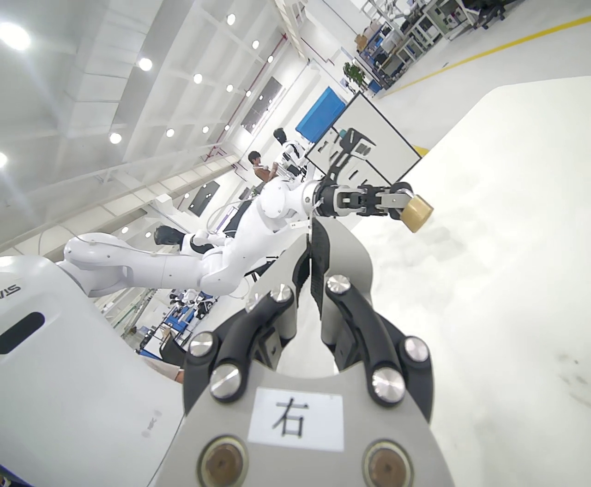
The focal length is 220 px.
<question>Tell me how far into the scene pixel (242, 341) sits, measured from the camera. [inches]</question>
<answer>3.2</answer>
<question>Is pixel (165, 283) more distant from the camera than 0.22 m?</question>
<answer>Yes.</answer>
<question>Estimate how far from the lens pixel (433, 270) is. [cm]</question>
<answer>32.9</answer>
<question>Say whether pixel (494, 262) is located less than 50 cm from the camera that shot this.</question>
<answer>Yes.</answer>
